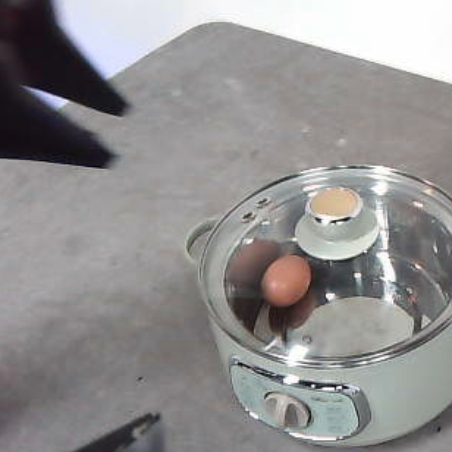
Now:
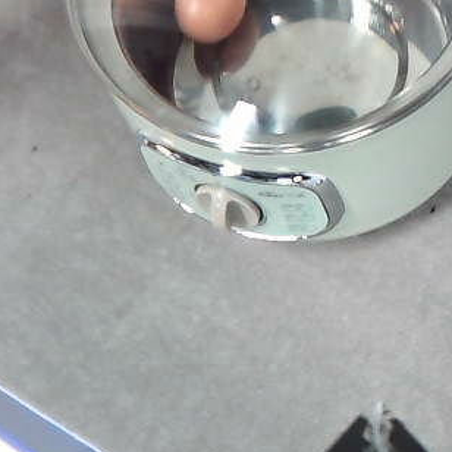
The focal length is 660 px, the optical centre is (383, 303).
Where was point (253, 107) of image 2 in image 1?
[308, 348]
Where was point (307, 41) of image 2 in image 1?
[350, 309]
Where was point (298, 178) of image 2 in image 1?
[340, 387]
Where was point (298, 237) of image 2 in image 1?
[335, 437]
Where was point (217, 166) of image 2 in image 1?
[283, 377]
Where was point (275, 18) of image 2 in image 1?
[328, 294]
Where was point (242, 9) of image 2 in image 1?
[307, 286]
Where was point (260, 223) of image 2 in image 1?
[308, 424]
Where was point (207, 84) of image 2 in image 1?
[277, 337]
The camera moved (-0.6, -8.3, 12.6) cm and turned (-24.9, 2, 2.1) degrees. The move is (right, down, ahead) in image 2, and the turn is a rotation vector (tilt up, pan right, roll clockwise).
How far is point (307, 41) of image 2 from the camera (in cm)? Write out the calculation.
In image 1: (350, 309)
Lens distortion: small
Corrected for the turn = (350, 309) rotated by (24.9, -2, -2.1) degrees = (317, 5)
Parallax in y = 5 - 41 = -36 px
Pixels from centre = 5 - 303 = -298 px
Depth = (focal length * move down - pixels from centre * move ahead) / parallax = (660 * (-8.3) - (-298) * 12.6) / (-36) = (-5478 - (-3754.8)) / (-36) = -1723.2 / (-36) = 47.9 cm
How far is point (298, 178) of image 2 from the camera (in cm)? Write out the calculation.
In image 1: (340, 387)
Lens distortion: small
Corrected for the turn = (340, 387) rotated by (24.9, -2, -2.1) degrees = (312, 95)
Parallax in y = 95 - 178 = -83 px
Pixels from centre = 95 - 303 = -208 px
Depth = (focal length * move down - pixels from centre * move ahead) / parallax = (660 * (-8.3) - (-208) * 12.6) / (-83) = (-5478 - (-2620.8)) / (-83) = -2857.2 / (-83) = 34.4 cm
